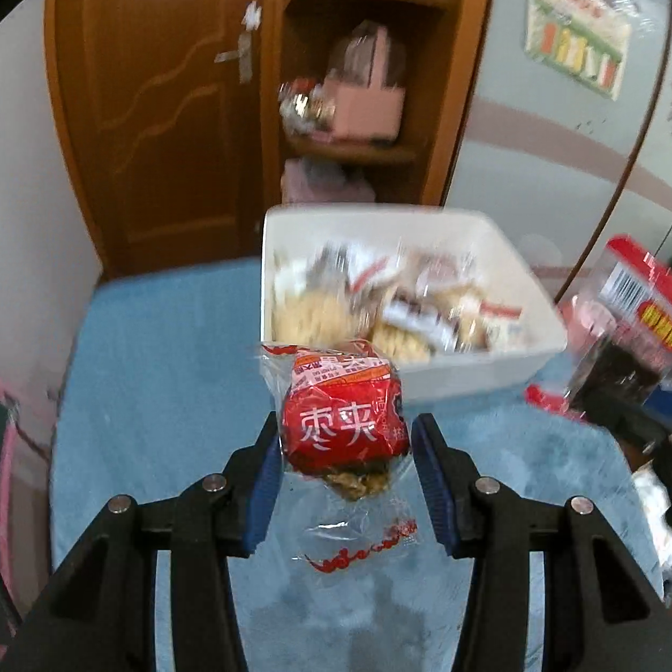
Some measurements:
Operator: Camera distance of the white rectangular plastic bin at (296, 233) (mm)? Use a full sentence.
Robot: The white rectangular plastic bin at (296, 233) sits 412 mm from the camera.
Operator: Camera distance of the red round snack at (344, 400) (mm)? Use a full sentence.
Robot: The red round snack at (344, 400) sits 99 mm from the camera.
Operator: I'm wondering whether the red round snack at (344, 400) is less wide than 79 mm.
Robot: Yes.
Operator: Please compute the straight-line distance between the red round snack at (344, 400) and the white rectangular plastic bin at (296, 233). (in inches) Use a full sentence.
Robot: The red round snack at (344, 400) and the white rectangular plastic bin at (296, 233) are 14 in apart.
